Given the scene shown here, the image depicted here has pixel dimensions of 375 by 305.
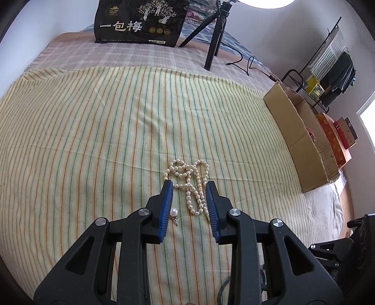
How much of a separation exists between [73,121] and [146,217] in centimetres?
14.8

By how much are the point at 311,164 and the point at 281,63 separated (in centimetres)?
216.0

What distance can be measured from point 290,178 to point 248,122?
13.2cm

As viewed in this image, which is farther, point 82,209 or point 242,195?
point 242,195

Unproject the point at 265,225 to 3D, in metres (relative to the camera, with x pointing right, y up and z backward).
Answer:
(0.045, -0.045, -0.066)

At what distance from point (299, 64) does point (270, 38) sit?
30.15 inches

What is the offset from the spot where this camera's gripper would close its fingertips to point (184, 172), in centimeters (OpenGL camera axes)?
(-0.4, 0.9, -2.2)

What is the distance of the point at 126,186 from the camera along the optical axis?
0.408ft

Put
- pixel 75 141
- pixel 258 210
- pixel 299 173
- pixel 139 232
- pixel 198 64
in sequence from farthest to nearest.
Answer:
1. pixel 198 64
2. pixel 299 173
3. pixel 258 210
4. pixel 75 141
5. pixel 139 232

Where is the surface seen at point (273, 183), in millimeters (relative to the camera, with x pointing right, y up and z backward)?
(131, -54, -190)

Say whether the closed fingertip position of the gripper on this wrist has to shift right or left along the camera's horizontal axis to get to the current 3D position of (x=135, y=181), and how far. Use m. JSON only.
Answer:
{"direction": "left", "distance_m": 0.050}

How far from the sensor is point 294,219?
0.169 m

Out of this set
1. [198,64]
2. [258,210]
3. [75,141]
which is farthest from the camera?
[198,64]

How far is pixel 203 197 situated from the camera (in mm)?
145

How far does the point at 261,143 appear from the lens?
0.223 m

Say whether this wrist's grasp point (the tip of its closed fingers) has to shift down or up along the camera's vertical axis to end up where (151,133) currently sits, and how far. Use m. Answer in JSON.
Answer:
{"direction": "up", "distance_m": 0.052}

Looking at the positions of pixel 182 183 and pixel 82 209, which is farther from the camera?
pixel 182 183

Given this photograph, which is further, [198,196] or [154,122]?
[154,122]

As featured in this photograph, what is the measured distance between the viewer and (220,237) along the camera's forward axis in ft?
0.215

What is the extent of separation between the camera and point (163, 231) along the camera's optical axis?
0.069 m

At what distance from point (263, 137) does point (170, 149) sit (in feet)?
0.572

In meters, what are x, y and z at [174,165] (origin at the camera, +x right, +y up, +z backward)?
(-0.015, -0.019, -0.154)

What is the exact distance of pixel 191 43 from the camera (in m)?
0.387

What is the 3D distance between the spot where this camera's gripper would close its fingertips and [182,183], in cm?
1.6

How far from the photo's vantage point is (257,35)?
1.191 meters

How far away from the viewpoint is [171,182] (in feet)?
0.372

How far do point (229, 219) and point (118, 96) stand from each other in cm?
19.3
